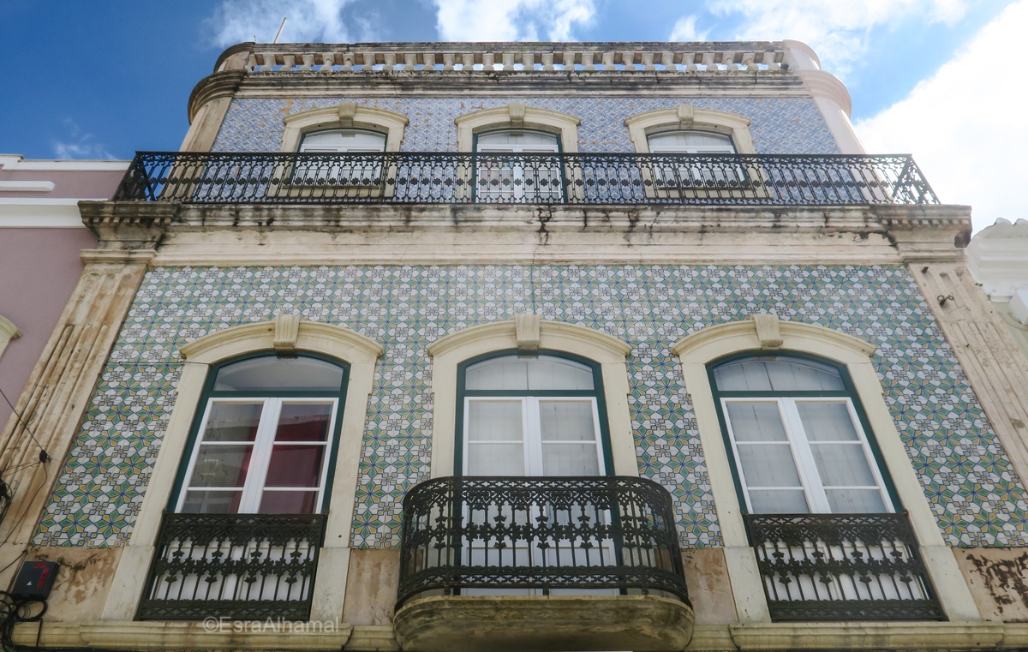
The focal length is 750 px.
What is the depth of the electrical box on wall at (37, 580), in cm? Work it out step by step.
Edges: (11, 595), (58, 564)
Actual span ≈ 36.4 cm
Span in the image = √((58 − 11)² + (595 − 564)²) = 56 px
Distance = focal length × actual span / span in the image = 750 × 36.4 / 56 = 487.5 cm
